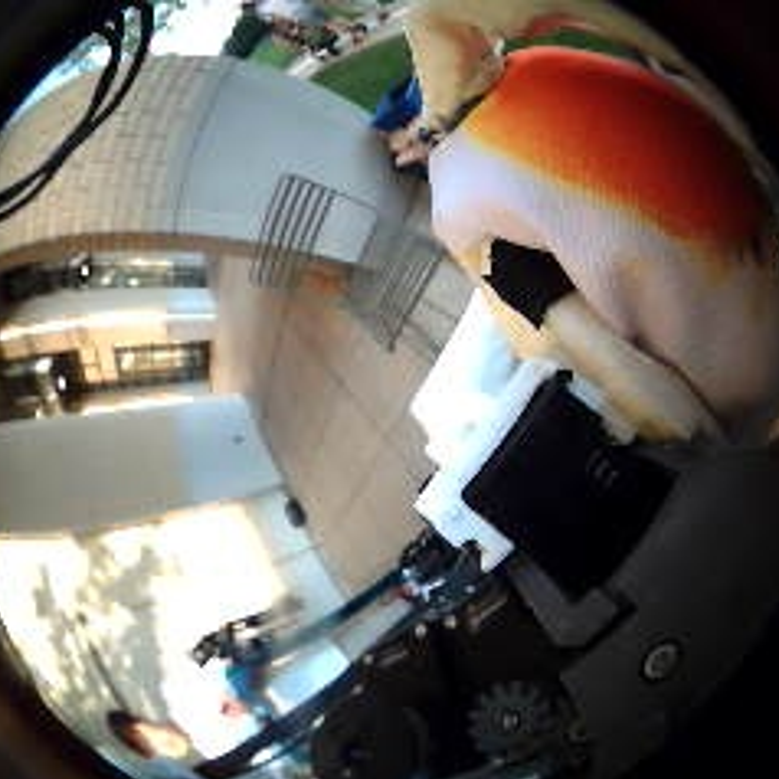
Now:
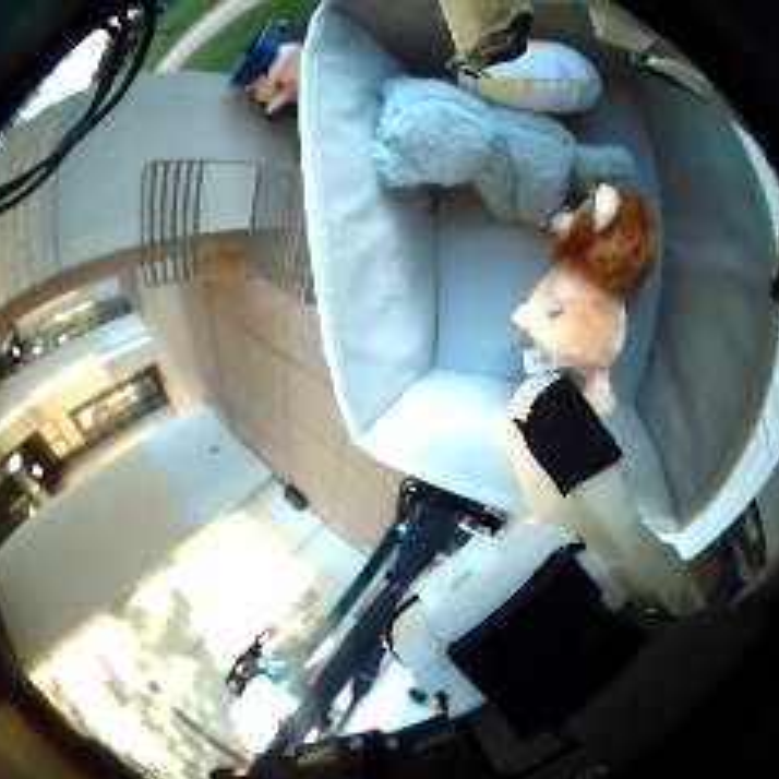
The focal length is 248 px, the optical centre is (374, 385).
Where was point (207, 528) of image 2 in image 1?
[202, 506]
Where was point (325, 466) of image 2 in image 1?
[338, 495]
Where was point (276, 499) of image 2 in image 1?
[276, 507]
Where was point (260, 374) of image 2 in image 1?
[309, 390]
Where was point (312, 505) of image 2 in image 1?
[308, 526]
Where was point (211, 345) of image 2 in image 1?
[273, 347]
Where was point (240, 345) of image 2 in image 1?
[301, 358]
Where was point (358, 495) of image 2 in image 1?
[358, 534]
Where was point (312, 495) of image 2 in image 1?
[312, 517]
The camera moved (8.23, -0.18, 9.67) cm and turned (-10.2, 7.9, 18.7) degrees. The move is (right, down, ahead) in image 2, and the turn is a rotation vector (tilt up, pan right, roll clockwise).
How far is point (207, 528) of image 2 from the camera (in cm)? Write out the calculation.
Same point in image 1: (202, 506)
Lens distortion: too large to triangulate
Depth ≈ 230.4 cm
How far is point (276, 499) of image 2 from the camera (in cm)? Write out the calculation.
Same point in image 1: (276, 507)
Lens distortion: too large to triangulate
Depth ≈ 286.5 cm
